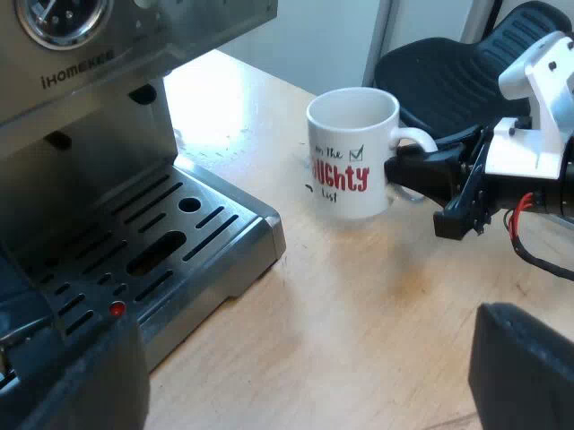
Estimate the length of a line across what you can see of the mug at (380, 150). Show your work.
Actual size ≈ 10.8 cm
Endpoints: (310, 157), (436, 146)
Size in pixels = √((436 − 310)² + (157 − 146)²) = 126 px
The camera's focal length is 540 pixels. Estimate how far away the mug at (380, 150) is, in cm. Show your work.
Depth = focal length × actual size / size in pixels = 540 × 10.8 / 126 = 46.3 cm
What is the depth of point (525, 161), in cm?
37.8
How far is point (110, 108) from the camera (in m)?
0.416
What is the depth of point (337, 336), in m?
0.451
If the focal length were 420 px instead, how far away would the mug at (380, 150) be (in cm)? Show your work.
Depth = focal length × actual size / size in pixels = 420 × 10.8 / 126 = 36.0 cm
